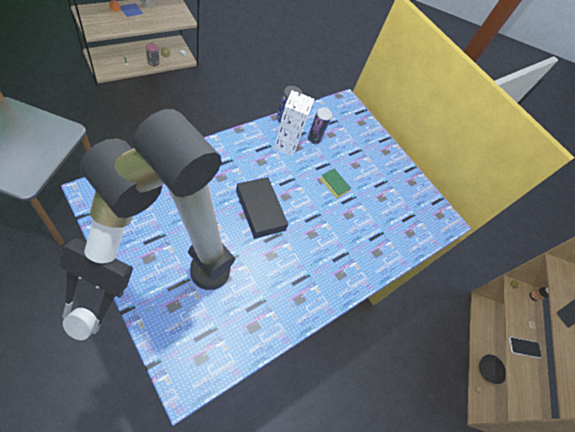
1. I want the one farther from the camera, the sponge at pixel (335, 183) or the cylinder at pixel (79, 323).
The sponge
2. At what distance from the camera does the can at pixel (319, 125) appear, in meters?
Approx. 1.29 m
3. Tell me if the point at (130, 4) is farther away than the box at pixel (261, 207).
Yes
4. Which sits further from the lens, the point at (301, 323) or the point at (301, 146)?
The point at (301, 146)
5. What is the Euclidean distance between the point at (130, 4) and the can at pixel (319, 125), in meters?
Approx. 1.91 m
